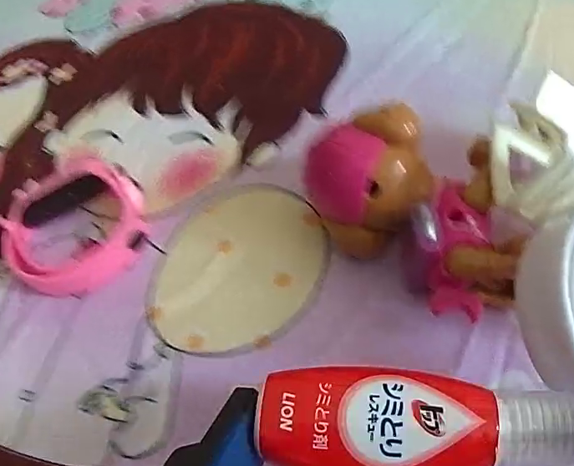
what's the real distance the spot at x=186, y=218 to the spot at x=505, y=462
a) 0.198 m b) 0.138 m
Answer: b
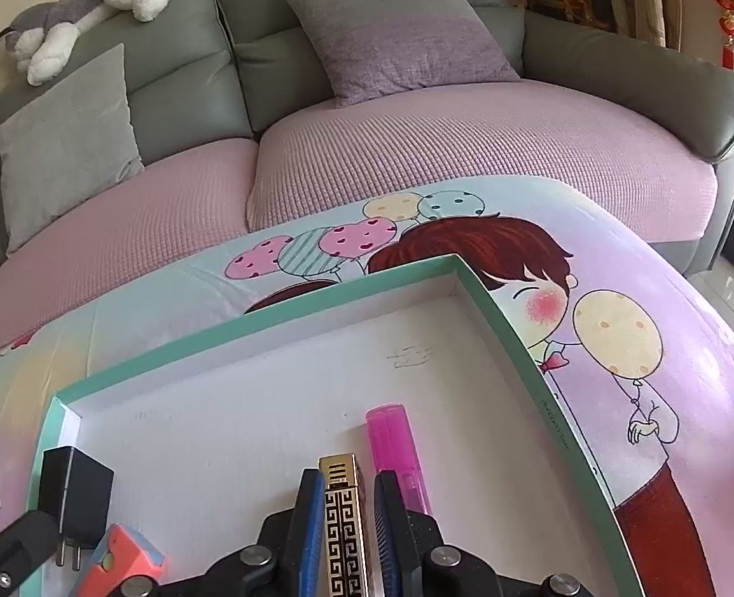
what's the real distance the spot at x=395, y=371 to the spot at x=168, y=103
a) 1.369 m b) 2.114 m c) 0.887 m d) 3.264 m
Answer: c
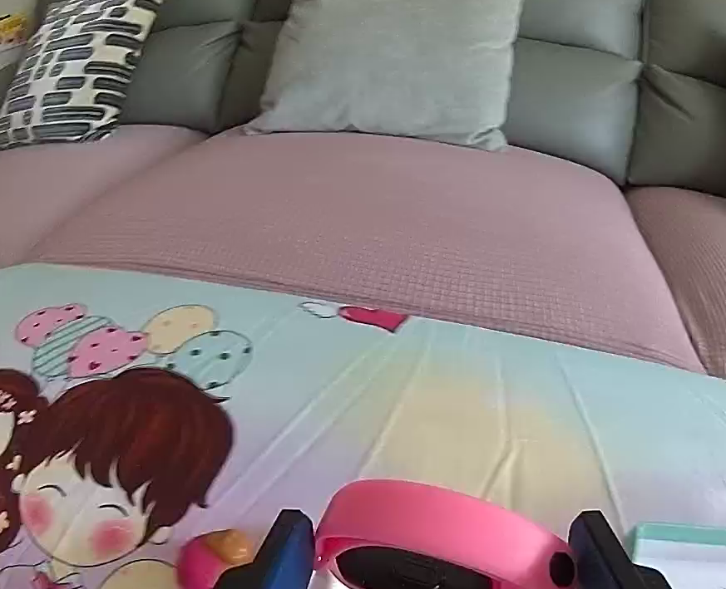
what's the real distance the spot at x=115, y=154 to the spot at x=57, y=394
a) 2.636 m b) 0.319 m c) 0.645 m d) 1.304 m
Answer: c
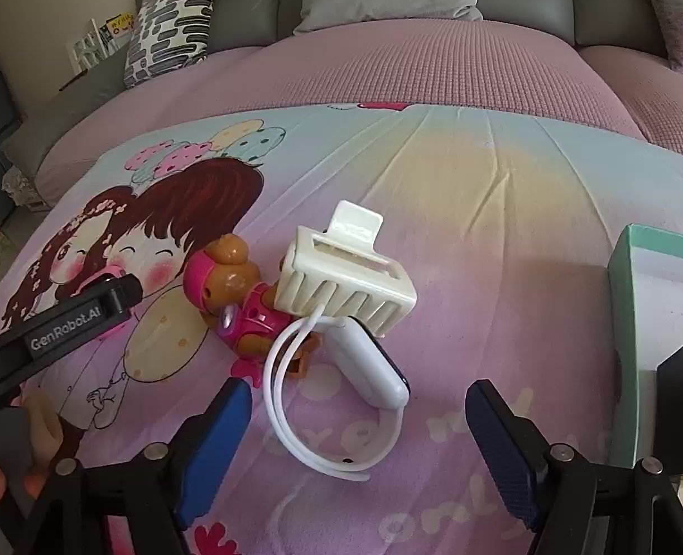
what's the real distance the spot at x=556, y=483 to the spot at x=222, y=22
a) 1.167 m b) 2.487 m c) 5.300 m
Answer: a
